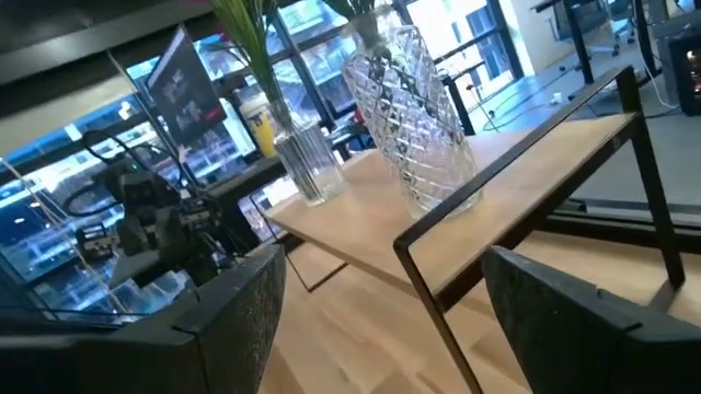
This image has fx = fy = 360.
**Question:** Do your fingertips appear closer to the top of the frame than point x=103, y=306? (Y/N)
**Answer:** Y.

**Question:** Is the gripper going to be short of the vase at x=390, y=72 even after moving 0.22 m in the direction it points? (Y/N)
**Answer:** N.

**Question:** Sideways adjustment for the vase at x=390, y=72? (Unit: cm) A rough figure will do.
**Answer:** right 1

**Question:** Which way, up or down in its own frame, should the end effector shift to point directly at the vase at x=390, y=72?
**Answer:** up

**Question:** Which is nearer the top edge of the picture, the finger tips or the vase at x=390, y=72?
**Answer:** The vase at x=390, y=72.

